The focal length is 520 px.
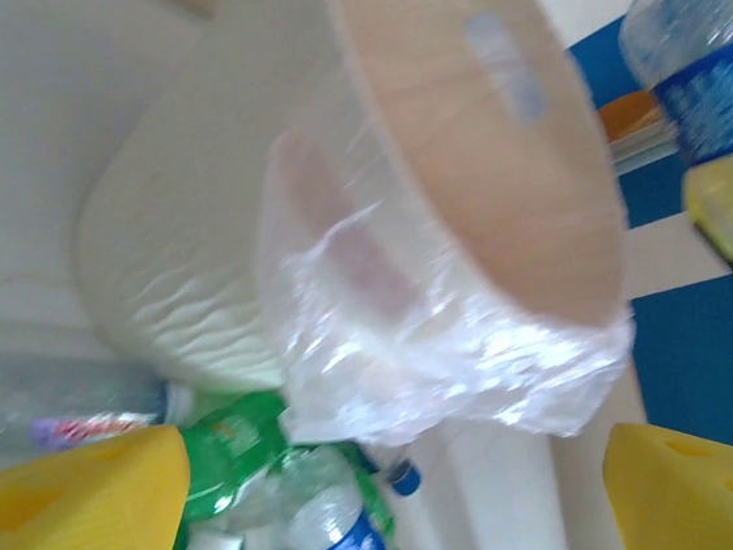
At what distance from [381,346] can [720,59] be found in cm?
18.6

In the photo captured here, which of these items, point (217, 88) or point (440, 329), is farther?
point (217, 88)

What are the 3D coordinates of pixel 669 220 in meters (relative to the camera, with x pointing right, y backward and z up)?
(0.466, -0.767, 0.083)

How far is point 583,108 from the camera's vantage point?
0.350m

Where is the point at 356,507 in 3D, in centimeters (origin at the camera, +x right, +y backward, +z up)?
(-0.6, -35.4, -15.8)

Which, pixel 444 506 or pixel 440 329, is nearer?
pixel 440 329

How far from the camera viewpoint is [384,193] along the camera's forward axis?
16.4 centimetres

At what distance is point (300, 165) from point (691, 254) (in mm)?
750

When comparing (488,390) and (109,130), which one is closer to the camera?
(488,390)

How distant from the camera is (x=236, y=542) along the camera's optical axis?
32.5 centimetres

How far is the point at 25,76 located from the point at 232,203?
11.07 inches

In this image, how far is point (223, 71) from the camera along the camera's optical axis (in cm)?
21.5

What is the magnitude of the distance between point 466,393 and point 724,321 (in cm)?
65.3

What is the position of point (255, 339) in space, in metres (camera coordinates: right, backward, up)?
(-0.057, -0.272, -0.034)

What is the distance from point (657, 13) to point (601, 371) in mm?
170

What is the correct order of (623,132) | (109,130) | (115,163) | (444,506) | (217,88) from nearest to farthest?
1. (217,88)
2. (115,163)
3. (109,130)
4. (444,506)
5. (623,132)

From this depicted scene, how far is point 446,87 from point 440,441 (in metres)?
0.394

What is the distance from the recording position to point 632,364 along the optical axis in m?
0.764

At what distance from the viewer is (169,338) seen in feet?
1.039

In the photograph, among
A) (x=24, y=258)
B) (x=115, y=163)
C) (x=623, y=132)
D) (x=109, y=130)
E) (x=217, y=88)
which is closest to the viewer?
(x=217, y=88)

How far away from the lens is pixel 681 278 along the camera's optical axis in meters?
0.740

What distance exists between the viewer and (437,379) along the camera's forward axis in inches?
8.44

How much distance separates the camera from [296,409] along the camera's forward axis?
0.228 meters
